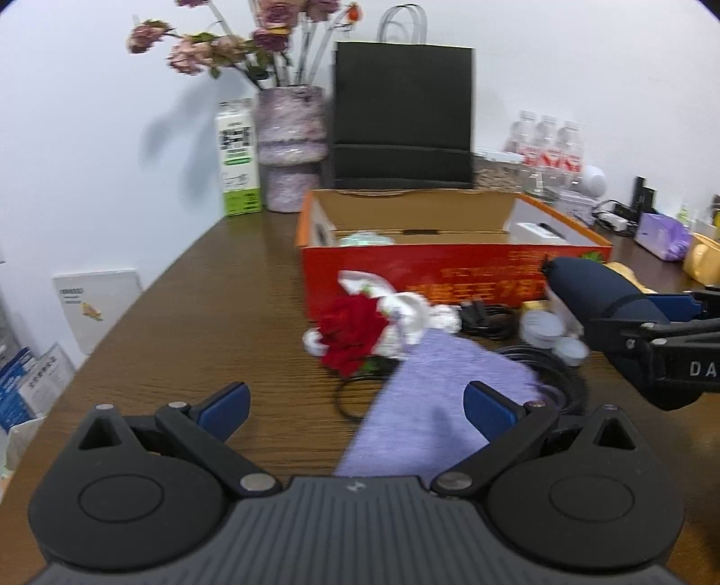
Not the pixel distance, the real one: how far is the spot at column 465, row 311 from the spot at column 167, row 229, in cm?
77.3 centimeters.
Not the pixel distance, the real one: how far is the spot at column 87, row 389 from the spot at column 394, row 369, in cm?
26.4 centimeters.
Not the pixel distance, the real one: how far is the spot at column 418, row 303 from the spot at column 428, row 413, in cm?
10.1 centimeters.
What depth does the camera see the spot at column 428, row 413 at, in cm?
17.7 centimeters.
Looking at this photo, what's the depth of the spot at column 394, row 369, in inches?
9.3 inches.
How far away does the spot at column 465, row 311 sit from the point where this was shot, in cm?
28.9 centimeters.
